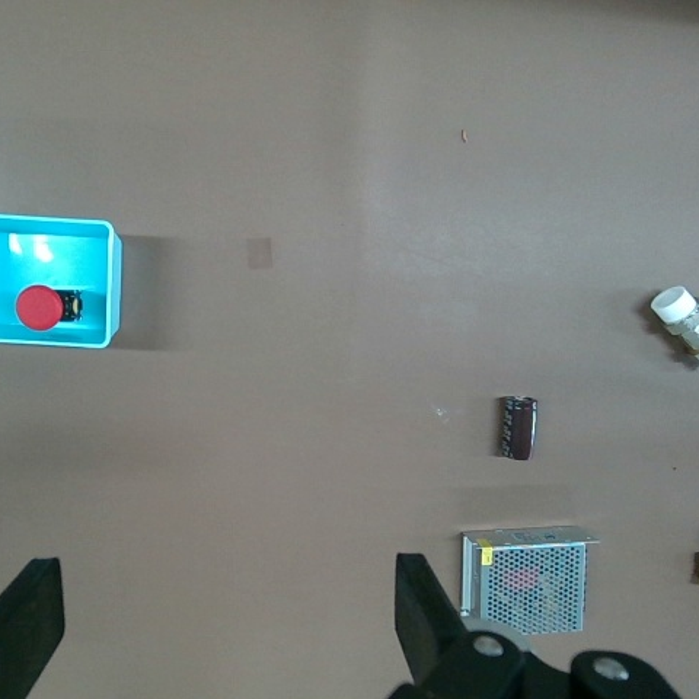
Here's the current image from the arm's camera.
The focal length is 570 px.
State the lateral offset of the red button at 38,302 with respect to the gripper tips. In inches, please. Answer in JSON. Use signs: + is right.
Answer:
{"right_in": -7.2}
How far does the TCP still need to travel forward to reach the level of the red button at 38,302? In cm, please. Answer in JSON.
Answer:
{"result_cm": 31.4}
